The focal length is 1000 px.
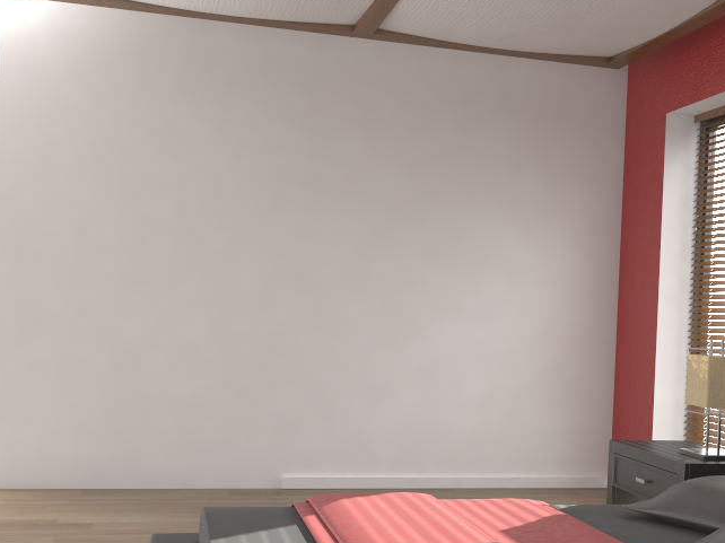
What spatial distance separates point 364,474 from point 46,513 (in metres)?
1.66

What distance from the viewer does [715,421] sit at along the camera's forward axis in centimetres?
493

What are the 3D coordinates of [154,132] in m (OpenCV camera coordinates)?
(-1.07, -0.71, 5.28)

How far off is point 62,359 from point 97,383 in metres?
0.21

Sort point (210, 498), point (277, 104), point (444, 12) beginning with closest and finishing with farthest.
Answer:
1. point (444, 12)
2. point (210, 498)
3. point (277, 104)

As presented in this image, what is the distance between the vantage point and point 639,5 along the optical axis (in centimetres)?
430

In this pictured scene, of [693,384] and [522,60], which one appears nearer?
[693,384]

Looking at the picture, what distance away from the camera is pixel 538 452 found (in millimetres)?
5629

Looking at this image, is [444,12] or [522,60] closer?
[444,12]

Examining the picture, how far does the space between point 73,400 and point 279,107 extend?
1.84 m

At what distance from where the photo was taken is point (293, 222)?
17.7 ft

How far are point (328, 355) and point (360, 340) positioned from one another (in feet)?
0.64

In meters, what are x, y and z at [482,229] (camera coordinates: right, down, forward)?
(0.68, -0.24, 5.60)

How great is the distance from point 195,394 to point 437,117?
6.52 ft

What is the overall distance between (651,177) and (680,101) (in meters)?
0.47

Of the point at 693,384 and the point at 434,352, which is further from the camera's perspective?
the point at 434,352

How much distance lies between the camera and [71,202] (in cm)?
520

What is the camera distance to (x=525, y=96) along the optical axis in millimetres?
5675

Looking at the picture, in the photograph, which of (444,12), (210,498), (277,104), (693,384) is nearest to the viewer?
(693,384)

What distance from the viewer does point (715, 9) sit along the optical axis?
170 inches

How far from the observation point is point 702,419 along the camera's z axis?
5045 millimetres

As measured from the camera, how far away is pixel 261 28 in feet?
17.7

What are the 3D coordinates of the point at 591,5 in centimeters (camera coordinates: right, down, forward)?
(99, -115, 430)
